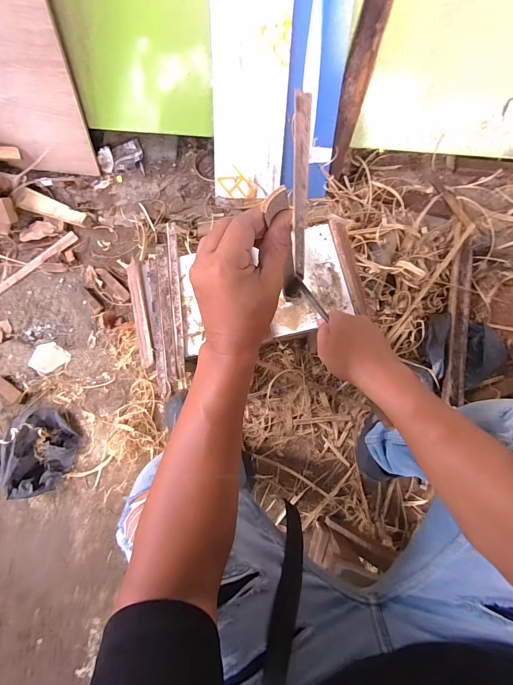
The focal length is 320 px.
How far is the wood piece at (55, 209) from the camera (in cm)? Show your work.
Edges: (13, 193), (87, 225)
Actual size ≈ 22.5 cm
Apparent size = sqrt((87 - 13)^2 + (225 - 193)^2) = 81 px
Depth = focal length * actual size / apparent size = 320 * 22.5 / 81 = 88.9 cm
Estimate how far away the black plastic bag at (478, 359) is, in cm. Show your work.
Edges: (422, 352), (507, 352)
Actual size ≈ 19.9 cm
Apparent size = 507 - 422 = 85 px
Depth = focal length * actual size / apparent size = 320 * 19.9 / 85 = 74.9 cm
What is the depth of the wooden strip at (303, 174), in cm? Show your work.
Edges: (303, 91), (295, 272)
Actual size ≈ 20.3 cm
Apparent size = sqrt((303 - 295)^2 + (272 - 91)^2) = 181 px
Depth = focal length * actual size / apparent size = 320 * 20.3 / 181 = 35.9 cm
